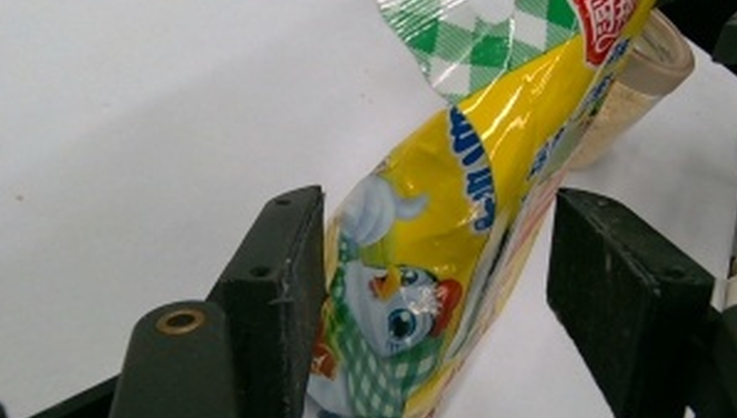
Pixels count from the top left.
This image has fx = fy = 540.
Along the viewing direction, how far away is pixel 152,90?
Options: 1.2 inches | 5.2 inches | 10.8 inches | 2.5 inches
10.8 inches
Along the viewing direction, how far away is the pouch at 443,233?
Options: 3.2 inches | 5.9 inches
5.9 inches
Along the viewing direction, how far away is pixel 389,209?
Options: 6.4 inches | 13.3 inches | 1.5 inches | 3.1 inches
6.4 inches
